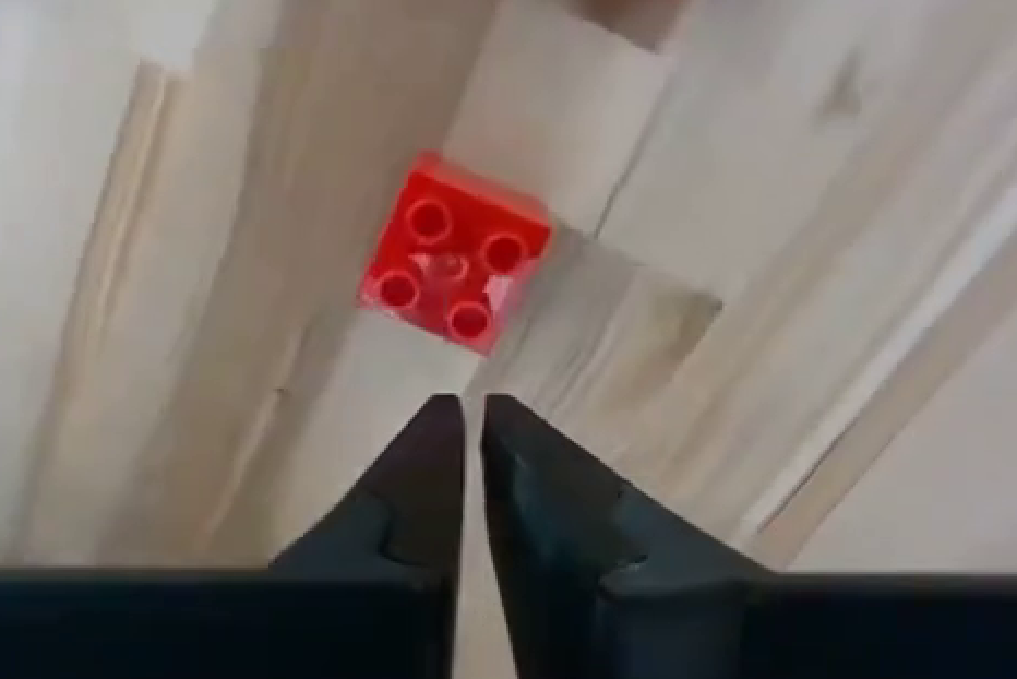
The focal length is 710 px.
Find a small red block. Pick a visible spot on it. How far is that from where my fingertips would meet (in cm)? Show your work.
Where the fingertips would meet: at (478, 431), depth: about 11.0 cm
Small red block: at (452, 260), depth: about 14.3 cm
Ahead = object depth - fingertip depth = 14.3 - 11.0 = 3.3 cm
Right of the fingertips: about -0.2 cm
Down from the fingertips: about -2.9 cm
Total distance = sqrt(ahead^2 + right^2 + down^2) = sqrt(3.3^2 + (-0.2)^2 + (-2.9)^2) = 4.4 cm
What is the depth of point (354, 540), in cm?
6.2
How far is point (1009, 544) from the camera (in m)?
0.184
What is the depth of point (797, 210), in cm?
15.5
